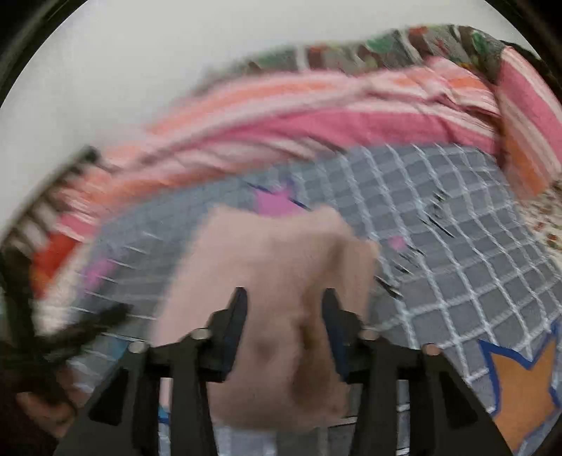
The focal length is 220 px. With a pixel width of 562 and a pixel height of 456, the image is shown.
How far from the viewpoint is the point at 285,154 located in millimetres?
395

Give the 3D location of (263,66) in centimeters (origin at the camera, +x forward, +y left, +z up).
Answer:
(40.2, 5.1, 41.7)

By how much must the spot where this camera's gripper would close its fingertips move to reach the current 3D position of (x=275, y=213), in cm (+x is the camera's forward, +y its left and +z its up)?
(22.0, 1.7, 7.8)

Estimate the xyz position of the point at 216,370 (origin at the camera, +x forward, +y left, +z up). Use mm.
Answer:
(62, 24, -45)

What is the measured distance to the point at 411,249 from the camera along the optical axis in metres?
0.221

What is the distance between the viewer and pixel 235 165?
1.397 feet

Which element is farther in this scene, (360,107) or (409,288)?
(360,107)

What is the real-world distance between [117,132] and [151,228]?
78.4 centimetres

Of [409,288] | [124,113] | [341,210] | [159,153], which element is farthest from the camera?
[124,113]

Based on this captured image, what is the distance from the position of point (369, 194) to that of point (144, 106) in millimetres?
932

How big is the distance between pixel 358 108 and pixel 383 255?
10.48 inches

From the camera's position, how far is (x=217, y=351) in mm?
70

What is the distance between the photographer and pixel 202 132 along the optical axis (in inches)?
15.44

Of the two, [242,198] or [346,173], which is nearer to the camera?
[346,173]

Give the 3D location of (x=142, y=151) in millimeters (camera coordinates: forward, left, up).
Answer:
(446, 376, 230)

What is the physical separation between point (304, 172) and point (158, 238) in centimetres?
32.7

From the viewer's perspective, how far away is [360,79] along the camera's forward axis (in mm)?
332

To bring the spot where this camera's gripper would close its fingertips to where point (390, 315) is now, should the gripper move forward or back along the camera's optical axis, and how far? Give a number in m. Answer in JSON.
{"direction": "forward", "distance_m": 0.039}

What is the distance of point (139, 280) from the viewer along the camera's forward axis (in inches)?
12.55

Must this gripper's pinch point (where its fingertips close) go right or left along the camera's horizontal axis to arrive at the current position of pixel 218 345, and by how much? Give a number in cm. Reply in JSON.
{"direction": "left", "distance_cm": 2.6}

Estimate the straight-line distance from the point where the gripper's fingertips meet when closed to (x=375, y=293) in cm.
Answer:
10.8

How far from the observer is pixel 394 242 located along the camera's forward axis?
23.8 cm

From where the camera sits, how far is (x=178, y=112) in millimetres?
432

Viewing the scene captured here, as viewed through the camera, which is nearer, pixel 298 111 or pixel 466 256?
pixel 466 256

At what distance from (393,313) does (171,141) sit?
0.520 metres

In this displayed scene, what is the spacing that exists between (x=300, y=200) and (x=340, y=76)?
302 millimetres

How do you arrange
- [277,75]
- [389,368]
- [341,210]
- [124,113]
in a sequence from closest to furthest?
1. [389,368]
2. [341,210]
3. [277,75]
4. [124,113]
